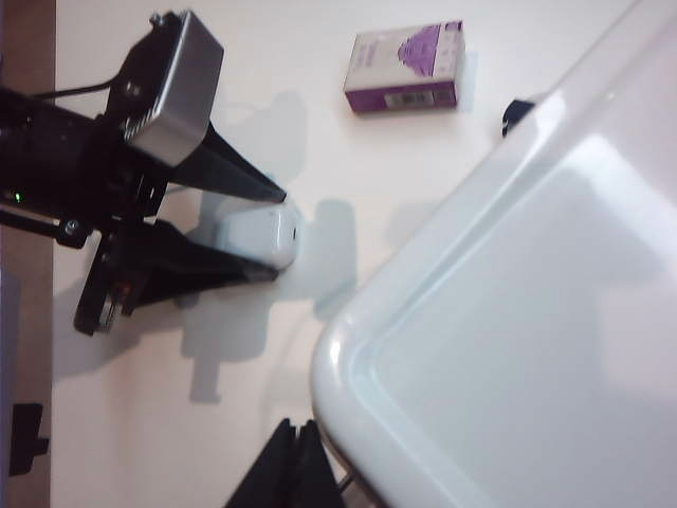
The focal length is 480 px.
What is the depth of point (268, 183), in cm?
30.8
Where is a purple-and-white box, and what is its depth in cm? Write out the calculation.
Position in the image: (404, 67)
Opposite edges: (347, 71), (461, 64)
Size in the image = sqrt((461 - 347)^2 + (71 - 64)^2) = 114 px
Actual size ≈ 7.6 cm
Distance from the camera = focal length * actual size / size in the image = 480 * 7.6 / 114 = 32.0 cm
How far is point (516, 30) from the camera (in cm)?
33.9
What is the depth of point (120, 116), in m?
0.196
